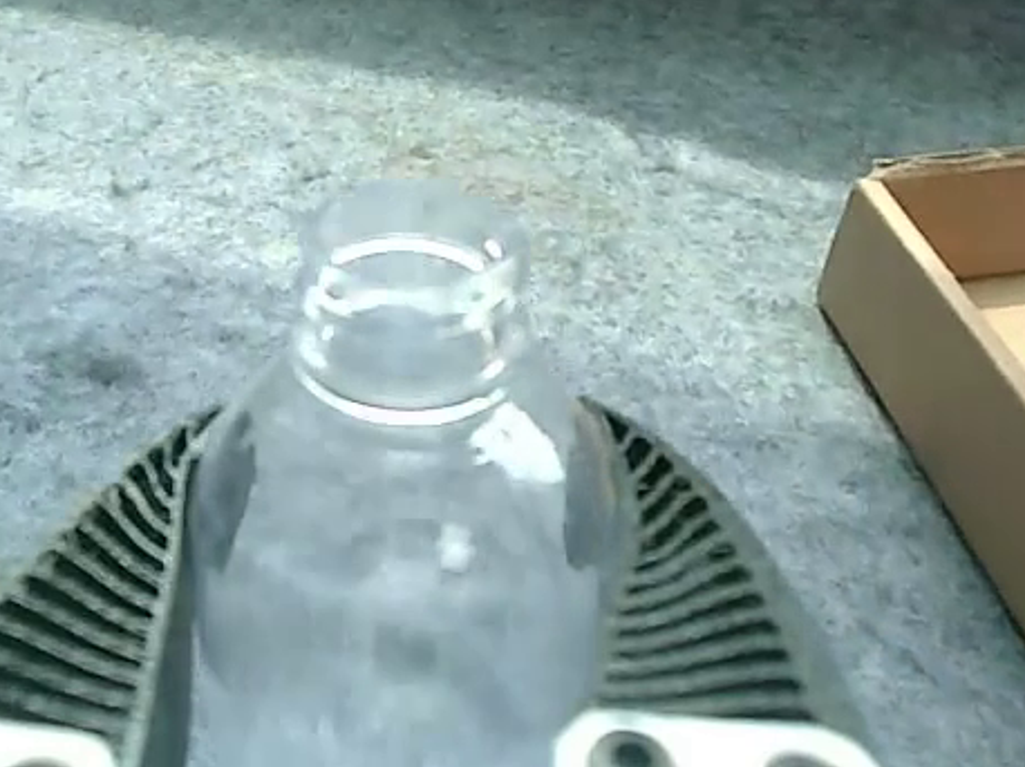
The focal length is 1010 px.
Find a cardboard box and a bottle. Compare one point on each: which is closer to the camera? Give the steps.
Cardboard box: at (950, 238), depth ≈ 25.8 cm
Bottle: at (408, 533), depth ≈ 9.6 cm
Compare the depths: 9.6 < 25.8
Closer to the camera: bottle
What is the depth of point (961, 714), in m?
0.192
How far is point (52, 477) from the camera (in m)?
0.228
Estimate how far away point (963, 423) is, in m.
0.212
